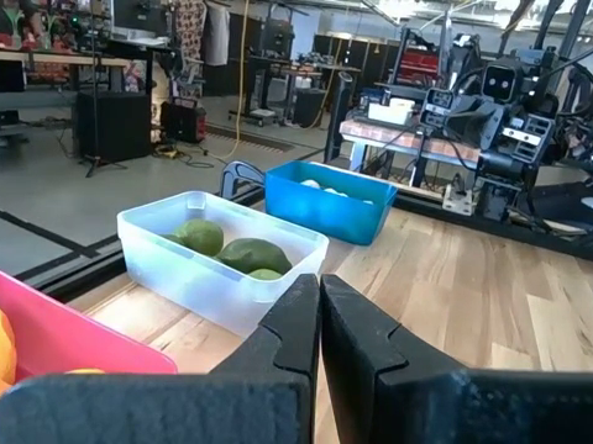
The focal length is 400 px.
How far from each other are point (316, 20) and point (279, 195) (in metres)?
5.12

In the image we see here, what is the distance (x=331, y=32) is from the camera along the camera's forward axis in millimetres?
5041

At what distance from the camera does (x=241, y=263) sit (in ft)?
1.29

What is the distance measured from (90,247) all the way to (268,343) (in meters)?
2.36

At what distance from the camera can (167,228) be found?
44.7cm

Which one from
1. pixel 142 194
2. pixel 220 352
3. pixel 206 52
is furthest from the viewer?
pixel 206 52

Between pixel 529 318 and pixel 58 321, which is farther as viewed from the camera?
pixel 529 318

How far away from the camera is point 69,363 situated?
0.26 metres

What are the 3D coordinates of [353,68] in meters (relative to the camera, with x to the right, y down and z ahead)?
(0.722, -1.952, 5.105)

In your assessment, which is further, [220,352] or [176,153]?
[176,153]

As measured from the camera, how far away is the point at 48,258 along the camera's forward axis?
1.98m

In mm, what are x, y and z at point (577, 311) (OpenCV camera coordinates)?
(341, 109, 490)

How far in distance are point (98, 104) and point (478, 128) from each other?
3523mm

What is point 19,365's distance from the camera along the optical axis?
274 mm

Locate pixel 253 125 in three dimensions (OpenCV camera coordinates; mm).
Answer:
(-617, -1386, 5720)

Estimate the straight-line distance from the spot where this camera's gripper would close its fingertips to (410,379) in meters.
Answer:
0.06

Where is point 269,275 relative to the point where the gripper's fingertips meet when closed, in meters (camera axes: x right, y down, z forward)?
(-0.032, 0.030, 0.262)

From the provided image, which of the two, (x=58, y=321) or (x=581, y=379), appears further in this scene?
(x=58, y=321)

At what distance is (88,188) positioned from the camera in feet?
9.67

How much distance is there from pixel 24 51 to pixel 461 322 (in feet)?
11.92

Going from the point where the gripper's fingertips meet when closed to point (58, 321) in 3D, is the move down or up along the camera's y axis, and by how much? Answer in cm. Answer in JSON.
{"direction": "down", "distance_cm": 4.4}

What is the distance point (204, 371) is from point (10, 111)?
12.913ft

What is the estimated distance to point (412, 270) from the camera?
52.6cm

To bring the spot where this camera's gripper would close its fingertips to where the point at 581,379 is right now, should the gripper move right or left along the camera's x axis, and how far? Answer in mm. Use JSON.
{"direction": "right", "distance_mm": 18}

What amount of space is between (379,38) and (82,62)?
3.33m

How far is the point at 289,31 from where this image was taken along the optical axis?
515.7 cm

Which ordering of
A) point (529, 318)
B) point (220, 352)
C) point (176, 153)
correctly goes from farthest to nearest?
point (176, 153) > point (529, 318) > point (220, 352)
